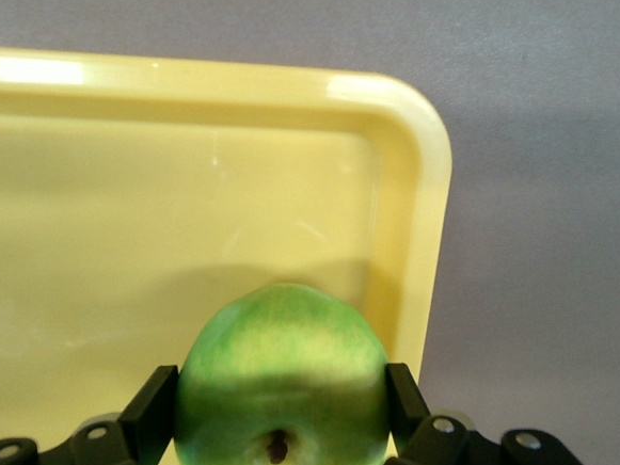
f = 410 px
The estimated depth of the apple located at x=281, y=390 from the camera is 12.9cm.
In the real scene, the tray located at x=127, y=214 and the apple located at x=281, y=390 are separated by 10.5cm, point to point.
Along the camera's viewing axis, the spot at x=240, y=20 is 16.8cm out.
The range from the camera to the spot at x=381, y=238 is 18.7cm.
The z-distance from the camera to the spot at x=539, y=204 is 20.4cm.
